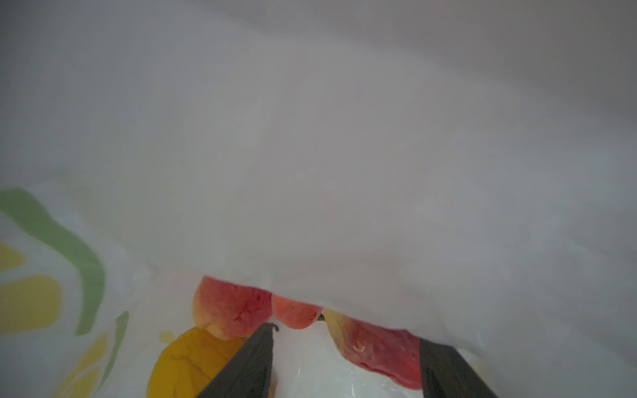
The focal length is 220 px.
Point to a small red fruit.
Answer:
(294, 315)

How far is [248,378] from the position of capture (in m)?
0.069

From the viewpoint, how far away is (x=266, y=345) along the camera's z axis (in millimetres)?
84

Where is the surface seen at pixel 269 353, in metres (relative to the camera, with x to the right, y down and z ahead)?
(-0.023, 0.056, 0.087)

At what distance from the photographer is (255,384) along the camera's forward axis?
7.5 cm

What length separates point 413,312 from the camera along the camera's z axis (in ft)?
0.526

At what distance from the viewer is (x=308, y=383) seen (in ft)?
0.538

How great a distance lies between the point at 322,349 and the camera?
0.539 ft

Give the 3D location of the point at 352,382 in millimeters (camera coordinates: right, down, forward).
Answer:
(16, 114, 150)

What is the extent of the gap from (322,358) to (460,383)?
0.418 feet

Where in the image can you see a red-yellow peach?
(376, 355)

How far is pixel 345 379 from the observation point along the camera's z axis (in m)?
0.153

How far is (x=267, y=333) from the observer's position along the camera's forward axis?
0.285 ft
